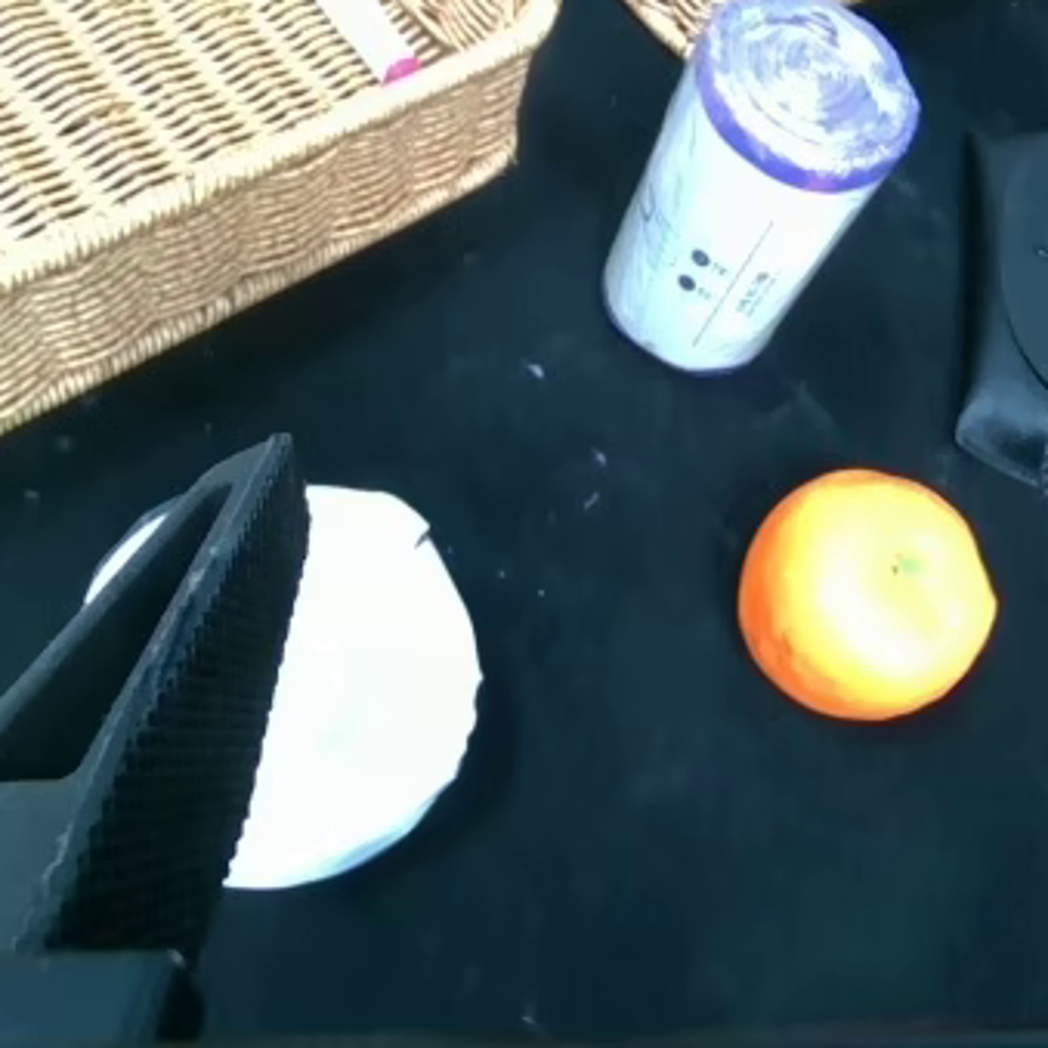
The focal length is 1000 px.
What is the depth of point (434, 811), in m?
0.275
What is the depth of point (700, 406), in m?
0.348
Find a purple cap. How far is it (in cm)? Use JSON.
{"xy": [808, 94], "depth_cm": 26.1}
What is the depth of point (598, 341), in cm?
34.8
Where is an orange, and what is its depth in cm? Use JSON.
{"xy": [870, 598], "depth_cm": 28.1}
